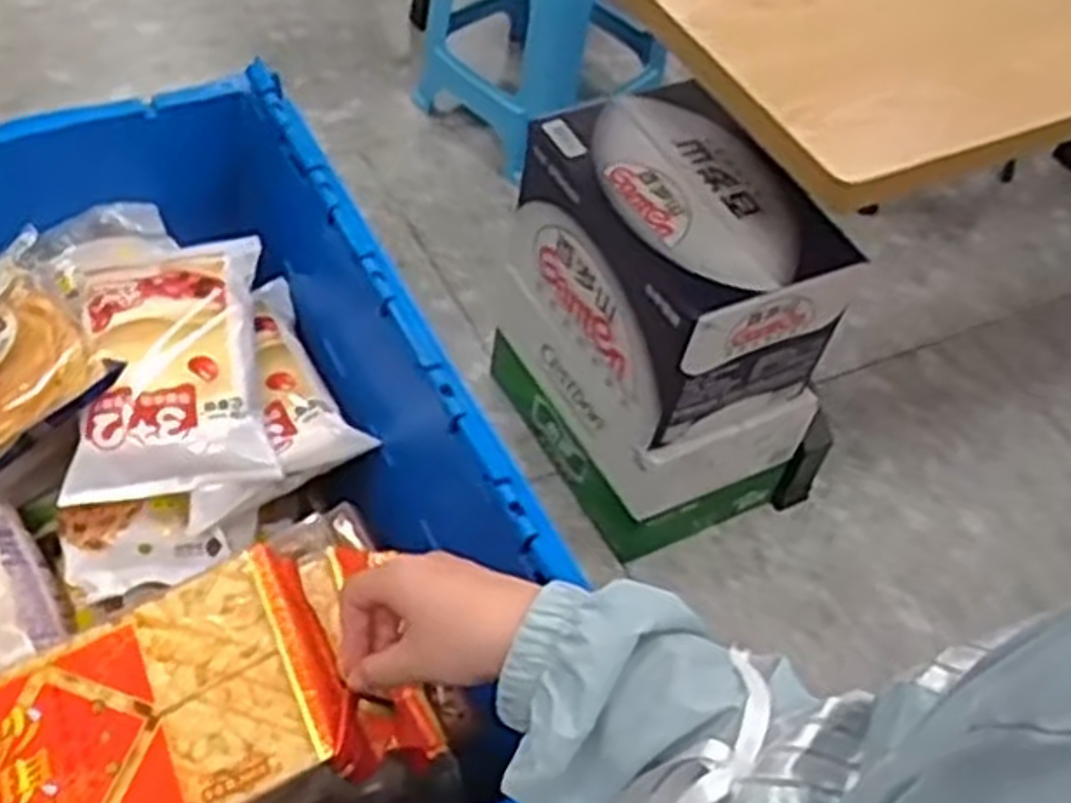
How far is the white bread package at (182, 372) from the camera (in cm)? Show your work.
Opposite edges: (172, 251), (172, 495)
True size ≈ 16.3 cm
Size in the image = 495 - 251 = 244 px
Focal length ≈ 1130 px
Depth = focal length * true size / size in the image = 1130 * 16.3 / 244 = 75.5 cm
